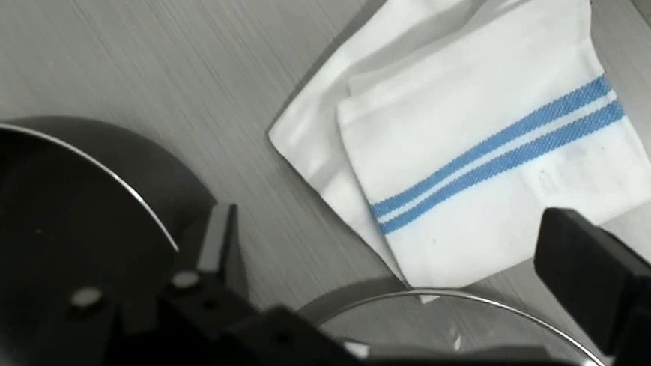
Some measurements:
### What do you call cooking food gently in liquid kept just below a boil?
Simmering

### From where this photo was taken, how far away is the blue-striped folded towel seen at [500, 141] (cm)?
32.5

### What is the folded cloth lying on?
The folded cloth is lying on a grey, flat surface.

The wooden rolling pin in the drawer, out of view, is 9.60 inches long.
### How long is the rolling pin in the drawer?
The rolling pin is 9.60 inches long.

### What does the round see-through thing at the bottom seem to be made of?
It seems to be made of clear glass with a shiny metal rim.

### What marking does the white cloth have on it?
Two blue stripes

